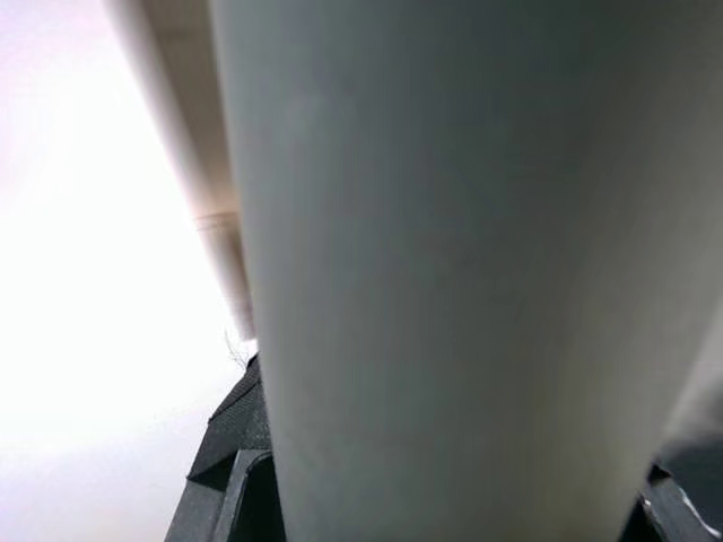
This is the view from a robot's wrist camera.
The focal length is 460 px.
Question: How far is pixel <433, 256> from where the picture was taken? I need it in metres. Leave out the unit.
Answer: 0.035

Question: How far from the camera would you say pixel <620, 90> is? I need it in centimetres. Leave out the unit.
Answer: 3.1

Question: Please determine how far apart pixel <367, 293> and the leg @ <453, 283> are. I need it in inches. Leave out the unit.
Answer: 0.3

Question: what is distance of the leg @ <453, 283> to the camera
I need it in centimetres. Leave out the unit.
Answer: 3.5

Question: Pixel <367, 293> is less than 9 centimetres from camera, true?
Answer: yep

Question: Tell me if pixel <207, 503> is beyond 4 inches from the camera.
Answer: nope

